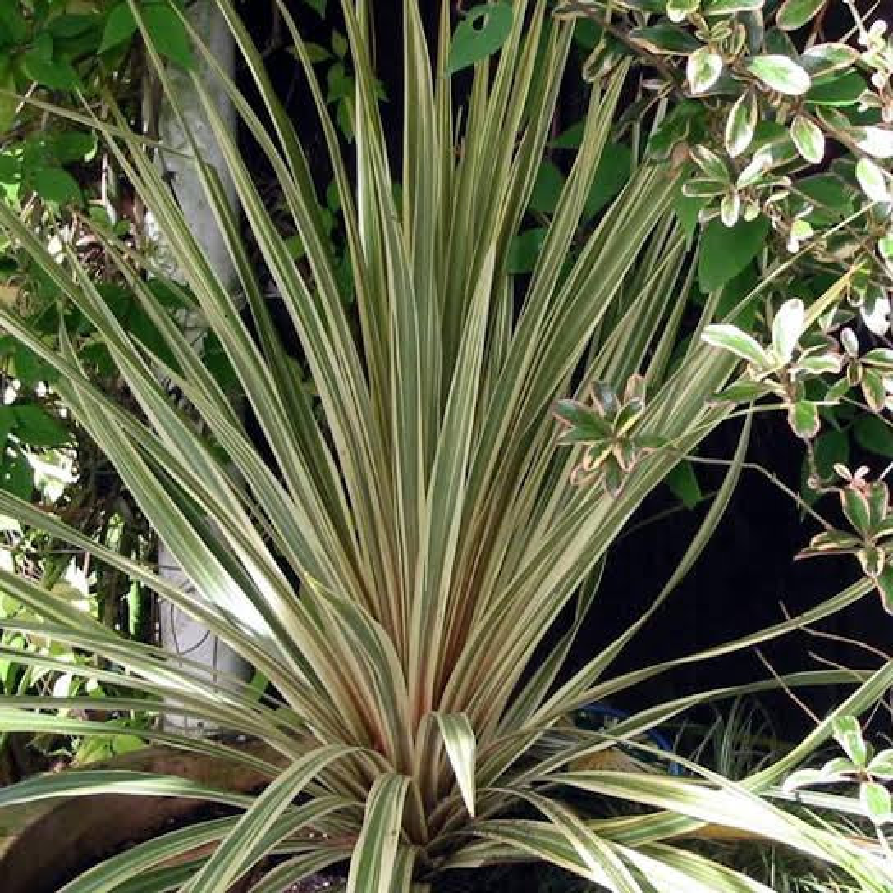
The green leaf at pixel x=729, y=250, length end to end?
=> At its longest, the green leaf at pixel x=729, y=250 measures roughly 0.08m.
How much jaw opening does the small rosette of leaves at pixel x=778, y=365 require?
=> The small rosette of leaves at pixel x=778, y=365 has a width of 0.09m.
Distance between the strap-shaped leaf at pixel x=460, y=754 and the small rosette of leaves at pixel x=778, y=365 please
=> Measured in 3D, the distance from the strap-shaped leaf at pixel x=460, y=754 to the small rosette of leaves at pixel x=778, y=365 is 0.41m.
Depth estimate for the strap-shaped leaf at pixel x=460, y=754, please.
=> In this image, the depth of the strap-shaped leaf at pixel x=460, y=754 is roughly 1.40m.
